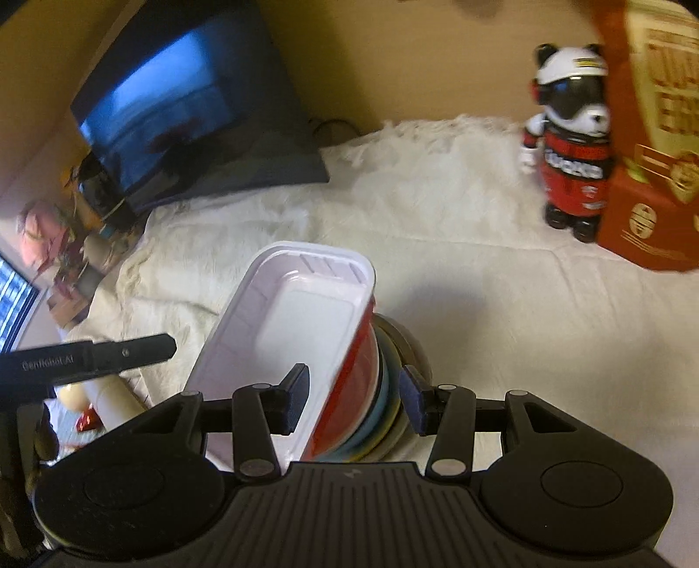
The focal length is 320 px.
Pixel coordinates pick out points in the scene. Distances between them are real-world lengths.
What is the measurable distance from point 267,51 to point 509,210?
1.255 ft

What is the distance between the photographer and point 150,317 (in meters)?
0.57

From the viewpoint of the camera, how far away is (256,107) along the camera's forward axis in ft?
1.31

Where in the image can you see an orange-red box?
[651, 144]

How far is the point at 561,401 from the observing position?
0.26 meters

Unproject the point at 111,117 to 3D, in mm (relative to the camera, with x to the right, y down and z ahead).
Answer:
(-556, -405, 517)

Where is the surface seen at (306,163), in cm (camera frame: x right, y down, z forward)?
(-6.9, -19.0, 45.3)

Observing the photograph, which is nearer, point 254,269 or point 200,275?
point 254,269

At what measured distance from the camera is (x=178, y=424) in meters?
0.07

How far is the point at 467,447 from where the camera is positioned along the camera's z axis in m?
0.06

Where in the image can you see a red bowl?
[354, 393]

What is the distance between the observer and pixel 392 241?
0.46 meters

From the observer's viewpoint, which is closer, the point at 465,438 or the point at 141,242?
the point at 465,438

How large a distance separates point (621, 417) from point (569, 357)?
90mm

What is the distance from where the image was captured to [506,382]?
0.30 m

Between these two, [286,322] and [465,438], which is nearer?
[465,438]

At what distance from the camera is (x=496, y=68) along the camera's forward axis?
1.056 feet

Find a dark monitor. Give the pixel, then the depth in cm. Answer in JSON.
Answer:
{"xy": [184, 109], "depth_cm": 44.8}

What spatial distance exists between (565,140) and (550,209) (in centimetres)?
13.3

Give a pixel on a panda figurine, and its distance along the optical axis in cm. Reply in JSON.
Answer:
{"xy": [568, 144], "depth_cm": 25.9}

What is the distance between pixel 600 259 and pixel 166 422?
1.464ft

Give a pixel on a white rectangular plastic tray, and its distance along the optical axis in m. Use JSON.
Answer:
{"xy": [302, 315], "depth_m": 0.263}
